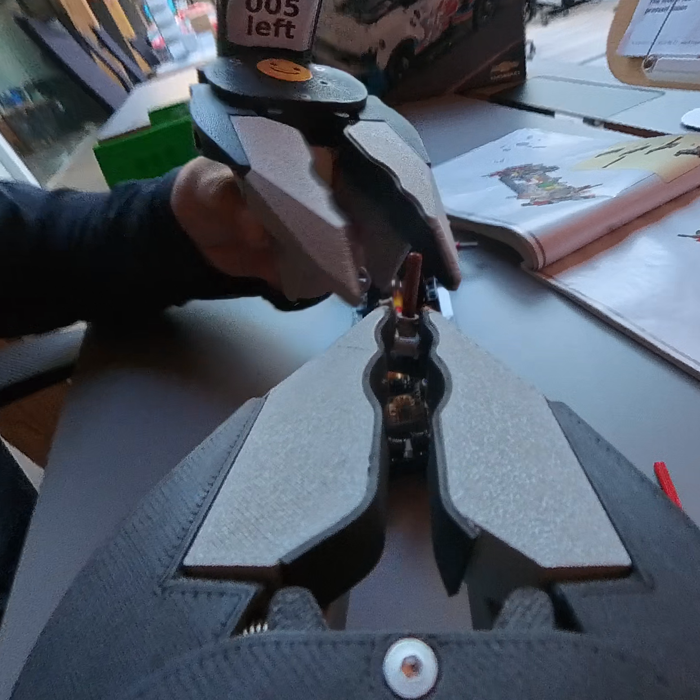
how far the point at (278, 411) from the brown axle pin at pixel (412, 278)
6.6 centimetres
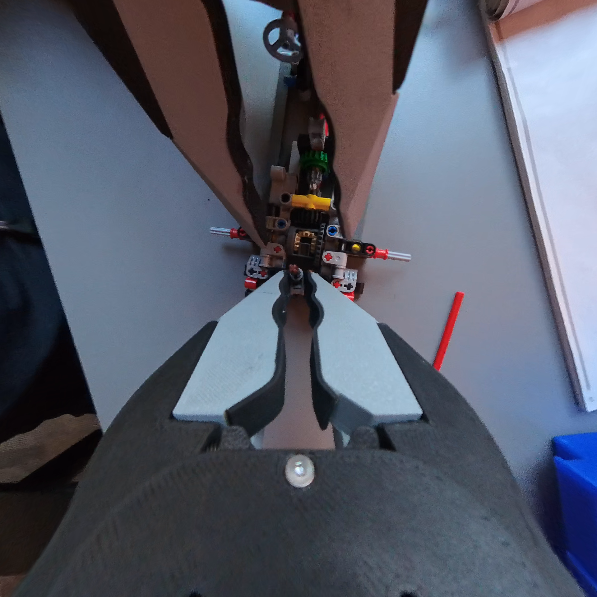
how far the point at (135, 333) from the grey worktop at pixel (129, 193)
11.1 centimetres
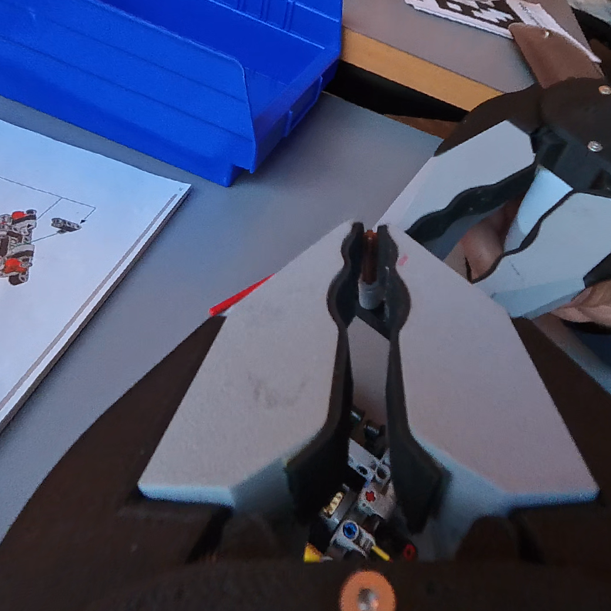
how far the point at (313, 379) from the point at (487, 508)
3.4 centimetres
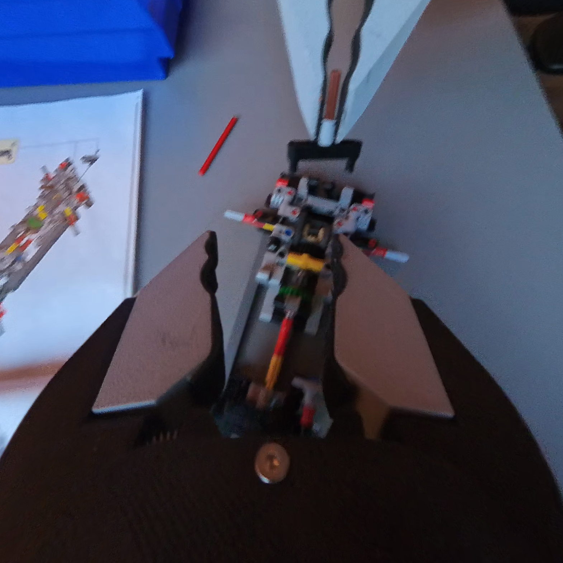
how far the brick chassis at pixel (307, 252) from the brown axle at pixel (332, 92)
9.7 centimetres
